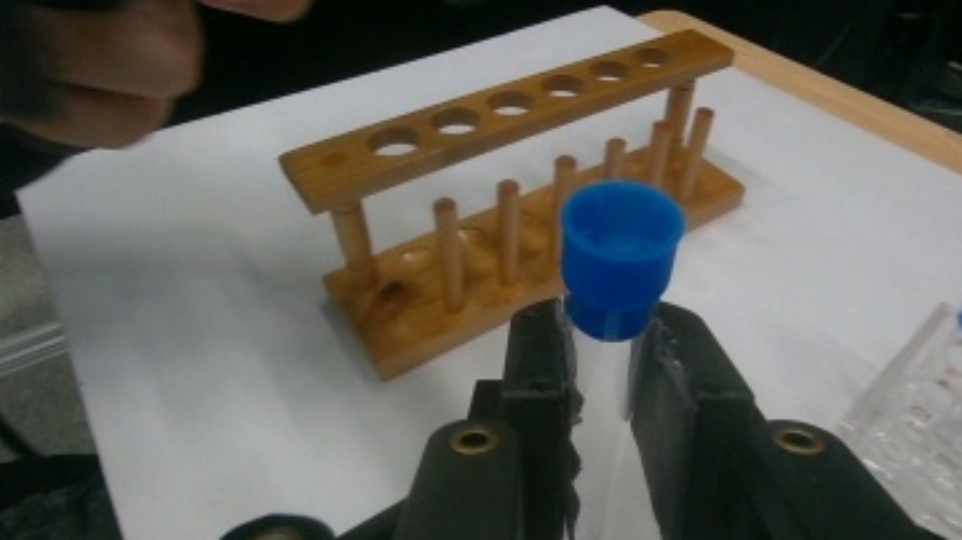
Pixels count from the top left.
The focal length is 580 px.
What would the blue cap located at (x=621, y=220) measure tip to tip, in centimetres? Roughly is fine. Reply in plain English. The longest measurement of the blue cap located at (x=621, y=220) is around 2 centimetres.
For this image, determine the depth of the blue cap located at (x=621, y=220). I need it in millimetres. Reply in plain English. The range from the camera to the blue cap located at (x=621, y=220) is 65 millimetres.
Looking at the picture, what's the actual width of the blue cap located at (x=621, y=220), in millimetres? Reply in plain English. The breadth of the blue cap located at (x=621, y=220) is about 12 millimetres.
